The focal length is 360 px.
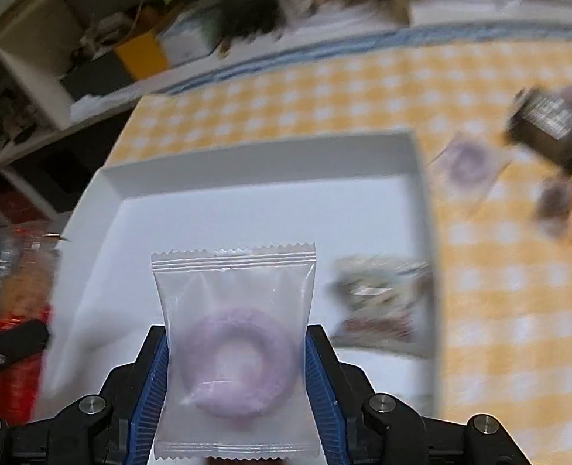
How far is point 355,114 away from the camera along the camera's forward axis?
358 mm

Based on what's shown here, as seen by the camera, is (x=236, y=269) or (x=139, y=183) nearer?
(x=236, y=269)

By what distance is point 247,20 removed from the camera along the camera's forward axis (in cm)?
60.6

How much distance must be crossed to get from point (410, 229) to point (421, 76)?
0.20m

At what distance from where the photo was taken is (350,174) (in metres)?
0.31

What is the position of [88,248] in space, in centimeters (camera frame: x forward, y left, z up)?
(32.5, 19.9, -1.6)

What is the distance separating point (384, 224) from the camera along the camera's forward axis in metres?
0.28

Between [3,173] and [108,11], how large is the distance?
546mm

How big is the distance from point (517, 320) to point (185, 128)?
41.1 cm

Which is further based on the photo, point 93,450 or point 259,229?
point 259,229

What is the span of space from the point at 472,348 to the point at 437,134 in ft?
0.65

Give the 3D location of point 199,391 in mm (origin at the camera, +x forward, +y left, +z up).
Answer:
(107, 27, -52)

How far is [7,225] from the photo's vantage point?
104.1 cm

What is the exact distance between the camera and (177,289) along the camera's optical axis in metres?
0.12

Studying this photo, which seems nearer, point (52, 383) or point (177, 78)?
point (52, 383)

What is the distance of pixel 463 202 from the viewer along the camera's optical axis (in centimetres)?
27.1

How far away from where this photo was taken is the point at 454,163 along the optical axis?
293 mm

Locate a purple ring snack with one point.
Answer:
[235, 356]
